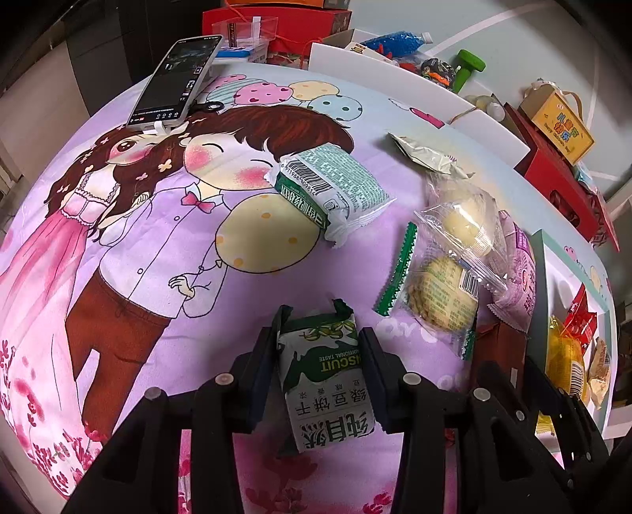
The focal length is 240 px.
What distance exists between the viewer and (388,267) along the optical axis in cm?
15.9

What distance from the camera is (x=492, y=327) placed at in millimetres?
140

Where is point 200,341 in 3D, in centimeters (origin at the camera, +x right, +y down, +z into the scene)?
(-6.5, 3.9, 12.2)

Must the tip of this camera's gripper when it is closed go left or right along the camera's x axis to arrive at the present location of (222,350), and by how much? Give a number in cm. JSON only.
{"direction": "left", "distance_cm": 5.1}

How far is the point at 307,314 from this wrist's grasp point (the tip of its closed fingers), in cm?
1.4

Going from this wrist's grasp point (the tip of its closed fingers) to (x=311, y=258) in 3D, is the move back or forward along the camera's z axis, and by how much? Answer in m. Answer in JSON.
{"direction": "forward", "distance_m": 0.020}

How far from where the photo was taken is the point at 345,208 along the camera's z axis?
0.461ft

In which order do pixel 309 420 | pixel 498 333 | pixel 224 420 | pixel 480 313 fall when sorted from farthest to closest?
pixel 480 313
pixel 498 333
pixel 309 420
pixel 224 420

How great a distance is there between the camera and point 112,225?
13.8 centimetres

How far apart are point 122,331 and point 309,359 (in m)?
0.119

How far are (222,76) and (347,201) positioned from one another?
0.289m

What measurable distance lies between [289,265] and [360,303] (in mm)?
49

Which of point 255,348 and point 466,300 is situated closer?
point 255,348

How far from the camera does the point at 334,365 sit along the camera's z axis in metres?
0.107

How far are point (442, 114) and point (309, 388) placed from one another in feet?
1.354

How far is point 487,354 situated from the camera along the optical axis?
0.133 meters

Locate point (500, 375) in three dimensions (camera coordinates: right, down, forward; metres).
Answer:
(0.112, 0.063, 0.105)

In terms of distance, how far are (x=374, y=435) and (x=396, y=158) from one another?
0.228 metres

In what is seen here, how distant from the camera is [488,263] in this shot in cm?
14.2

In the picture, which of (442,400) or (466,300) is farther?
(466,300)

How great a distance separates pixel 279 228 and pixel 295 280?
0.120 ft

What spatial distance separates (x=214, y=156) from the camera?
0.551ft

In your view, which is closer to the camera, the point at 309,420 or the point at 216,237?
the point at 309,420

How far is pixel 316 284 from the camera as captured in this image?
0.145 m

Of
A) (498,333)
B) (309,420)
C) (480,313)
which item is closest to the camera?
(309,420)

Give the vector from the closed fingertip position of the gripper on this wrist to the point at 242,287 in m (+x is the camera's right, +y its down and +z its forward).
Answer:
(-0.042, -0.026, 0.007)

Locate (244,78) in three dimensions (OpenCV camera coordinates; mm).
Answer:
(-94, -259, 237)
